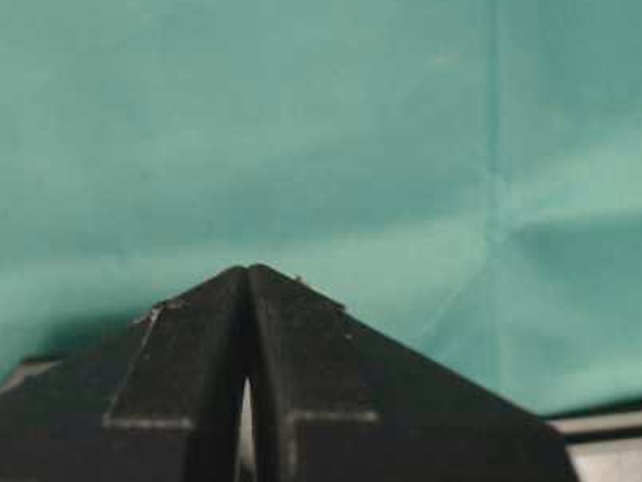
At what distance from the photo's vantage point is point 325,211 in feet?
1.321

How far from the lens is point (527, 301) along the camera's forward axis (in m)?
0.428

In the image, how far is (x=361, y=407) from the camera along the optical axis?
9.1cm

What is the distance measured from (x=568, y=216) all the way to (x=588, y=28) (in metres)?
0.073

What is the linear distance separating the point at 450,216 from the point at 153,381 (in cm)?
32.1

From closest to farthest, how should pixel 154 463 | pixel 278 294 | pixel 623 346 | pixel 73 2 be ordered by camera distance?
pixel 154 463
pixel 278 294
pixel 73 2
pixel 623 346

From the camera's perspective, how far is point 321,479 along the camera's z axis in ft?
0.265

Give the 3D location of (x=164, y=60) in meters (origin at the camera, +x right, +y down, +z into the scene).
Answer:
(-0.056, -0.065, 0.375)

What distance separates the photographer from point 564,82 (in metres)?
0.400

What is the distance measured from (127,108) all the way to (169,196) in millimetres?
37

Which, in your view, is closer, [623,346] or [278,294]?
[278,294]

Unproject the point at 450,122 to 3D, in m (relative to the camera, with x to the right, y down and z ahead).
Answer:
(0.049, -0.045, 0.399)

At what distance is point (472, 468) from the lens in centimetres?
8.3

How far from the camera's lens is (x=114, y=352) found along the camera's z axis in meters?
0.106

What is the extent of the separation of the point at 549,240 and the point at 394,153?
0.074 m

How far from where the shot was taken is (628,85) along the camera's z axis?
40.4 centimetres

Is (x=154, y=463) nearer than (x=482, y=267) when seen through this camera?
Yes

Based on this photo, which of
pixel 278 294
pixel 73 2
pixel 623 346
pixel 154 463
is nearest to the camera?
pixel 154 463

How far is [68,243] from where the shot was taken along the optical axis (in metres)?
0.392

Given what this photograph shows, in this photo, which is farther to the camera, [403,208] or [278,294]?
[403,208]

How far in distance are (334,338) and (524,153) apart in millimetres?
309

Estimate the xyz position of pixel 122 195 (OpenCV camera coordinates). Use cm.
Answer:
(-7.4, -1.7, 38.9)

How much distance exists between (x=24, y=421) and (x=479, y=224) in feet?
1.113
